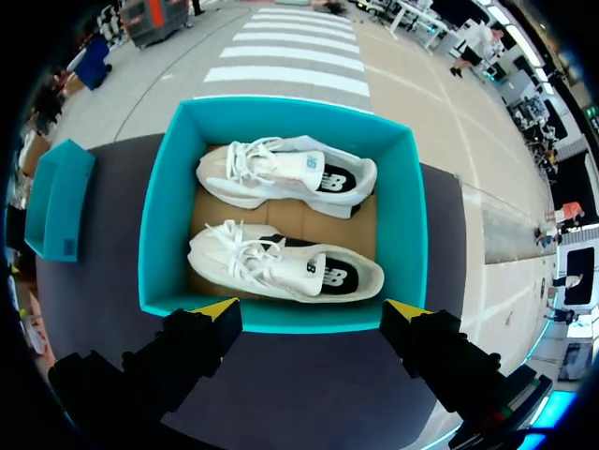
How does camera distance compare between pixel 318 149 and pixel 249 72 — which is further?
pixel 249 72

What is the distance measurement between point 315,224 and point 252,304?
175mm

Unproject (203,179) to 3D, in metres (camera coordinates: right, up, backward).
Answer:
(-0.170, 0.080, -0.267)

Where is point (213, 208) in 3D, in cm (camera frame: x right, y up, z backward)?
(-17.7, 4.0, -32.2)

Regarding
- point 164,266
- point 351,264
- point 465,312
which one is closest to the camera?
point 164,266

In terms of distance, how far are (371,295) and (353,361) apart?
20.8cm

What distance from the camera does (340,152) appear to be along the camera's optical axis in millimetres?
282

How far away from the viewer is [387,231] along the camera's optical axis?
33.7cm

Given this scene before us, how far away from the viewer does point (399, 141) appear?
29.7 cm

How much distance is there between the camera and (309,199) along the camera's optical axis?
282 mm

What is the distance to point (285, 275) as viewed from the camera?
23.4 centimetres

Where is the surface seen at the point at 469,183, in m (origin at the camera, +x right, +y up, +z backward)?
(1.629, 0.493, -1.533)

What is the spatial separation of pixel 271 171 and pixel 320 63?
1917 millimetres

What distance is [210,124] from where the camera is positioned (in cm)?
26.7

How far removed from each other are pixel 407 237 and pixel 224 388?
0.452 m

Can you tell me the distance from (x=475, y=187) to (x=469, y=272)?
930 mm

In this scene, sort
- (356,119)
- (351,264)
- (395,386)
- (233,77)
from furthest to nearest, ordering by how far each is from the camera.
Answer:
(233,77) > (395,386) > (351,264) > (356,119)

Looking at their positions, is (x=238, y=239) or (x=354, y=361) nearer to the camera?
(x=238, y=239)

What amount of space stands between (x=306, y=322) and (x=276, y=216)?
0.194 m

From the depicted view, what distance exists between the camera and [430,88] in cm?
170.3

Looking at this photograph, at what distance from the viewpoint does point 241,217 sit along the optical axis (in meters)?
0.329

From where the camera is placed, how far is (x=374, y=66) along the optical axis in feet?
5.092

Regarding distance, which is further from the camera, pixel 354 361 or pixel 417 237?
pixel 354 361
